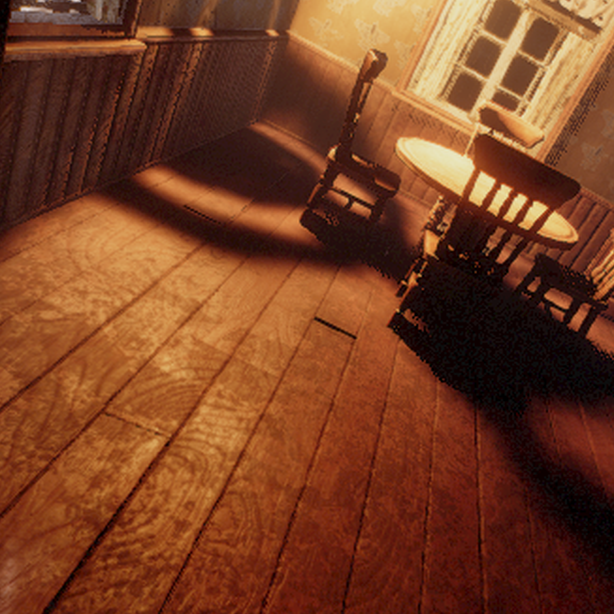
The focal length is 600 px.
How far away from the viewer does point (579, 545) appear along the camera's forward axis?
2.47 m

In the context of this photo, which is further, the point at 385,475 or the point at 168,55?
the point at 168,55

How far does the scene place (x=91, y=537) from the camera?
67.7 inches

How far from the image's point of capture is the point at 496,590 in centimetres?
208

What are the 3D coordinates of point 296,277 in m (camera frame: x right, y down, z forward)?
(-0.04, -0.16, 3.58)

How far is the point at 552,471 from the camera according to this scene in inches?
113

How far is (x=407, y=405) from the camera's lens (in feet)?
9.47

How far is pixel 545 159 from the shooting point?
18.4 ft

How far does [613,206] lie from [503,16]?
260cm

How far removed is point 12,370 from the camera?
2159 mm

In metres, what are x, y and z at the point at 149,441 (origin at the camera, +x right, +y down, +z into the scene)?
(-0.52, 0.46, 2.10)

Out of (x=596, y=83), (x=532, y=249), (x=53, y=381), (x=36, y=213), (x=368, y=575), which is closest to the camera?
(x=368, y=575)

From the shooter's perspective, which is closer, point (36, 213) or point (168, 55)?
point (36, 213)

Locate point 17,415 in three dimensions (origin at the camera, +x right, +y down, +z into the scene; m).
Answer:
(-0.89, 0.35, 2.00)

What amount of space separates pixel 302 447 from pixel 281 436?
92 millimetres

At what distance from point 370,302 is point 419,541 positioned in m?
1.78

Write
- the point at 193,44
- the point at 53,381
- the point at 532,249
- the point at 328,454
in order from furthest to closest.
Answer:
the point at 532,249 → the point at 193,44 → the point at 328,454 → the point at 53,381

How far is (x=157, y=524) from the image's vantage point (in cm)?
184

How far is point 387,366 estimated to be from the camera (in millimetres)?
3127

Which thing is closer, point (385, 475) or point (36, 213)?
point (385, 475)

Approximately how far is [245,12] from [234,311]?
8.57ft

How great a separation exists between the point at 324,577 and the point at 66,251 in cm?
187

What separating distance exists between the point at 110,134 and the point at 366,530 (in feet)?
7.96
